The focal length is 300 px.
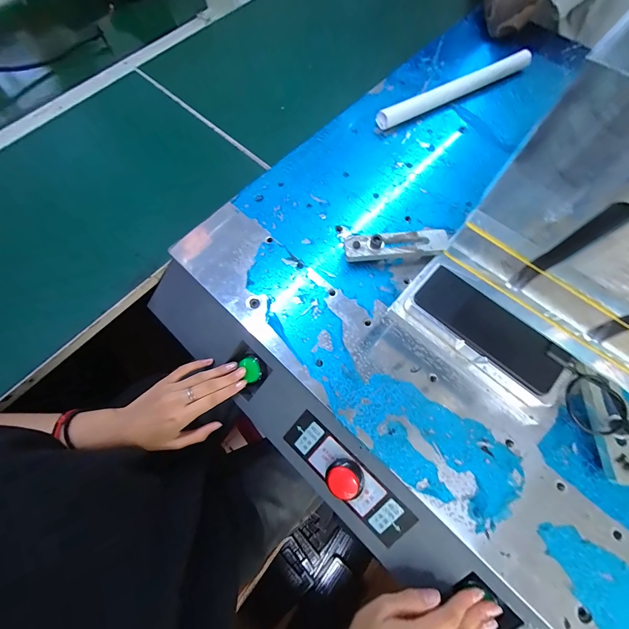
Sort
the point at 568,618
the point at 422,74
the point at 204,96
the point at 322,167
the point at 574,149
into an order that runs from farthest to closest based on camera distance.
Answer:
1. the point at 204,96
2. the point at 422,74
3. the point at 322,167
4. the point at 568,618
5. the point at 574,149

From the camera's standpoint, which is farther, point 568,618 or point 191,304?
point 191,304

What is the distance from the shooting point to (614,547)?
0.29 m

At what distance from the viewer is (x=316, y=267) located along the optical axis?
0.40 meters

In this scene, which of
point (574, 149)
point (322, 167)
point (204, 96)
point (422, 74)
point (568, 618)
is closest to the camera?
point (574, 149)

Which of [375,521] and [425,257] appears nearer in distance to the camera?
[375,521]

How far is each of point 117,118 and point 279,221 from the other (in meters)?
0.51

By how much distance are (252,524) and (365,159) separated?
23.28 inches

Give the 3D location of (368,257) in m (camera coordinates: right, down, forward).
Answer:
(0.070, -0.074, 0.383)

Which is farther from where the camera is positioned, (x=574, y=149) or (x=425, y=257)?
(x=425, y=257)

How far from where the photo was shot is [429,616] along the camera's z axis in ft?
0.95

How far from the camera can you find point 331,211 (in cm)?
42.9

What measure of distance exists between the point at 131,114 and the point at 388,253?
65.7cm

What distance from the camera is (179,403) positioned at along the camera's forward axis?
36.8 centimetres

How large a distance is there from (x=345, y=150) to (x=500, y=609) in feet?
1.97

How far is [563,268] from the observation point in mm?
185

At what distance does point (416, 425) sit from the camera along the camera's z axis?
32.8cm

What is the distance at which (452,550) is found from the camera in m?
0.31

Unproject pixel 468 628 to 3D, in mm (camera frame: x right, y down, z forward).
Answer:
(151, 310, 291)

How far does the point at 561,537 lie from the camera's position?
29.0 centimetres

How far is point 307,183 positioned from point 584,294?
1.209ft

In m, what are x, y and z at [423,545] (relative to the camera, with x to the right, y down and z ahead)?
(0.119, 0.251, 0.320)

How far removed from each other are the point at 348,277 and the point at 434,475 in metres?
0.25
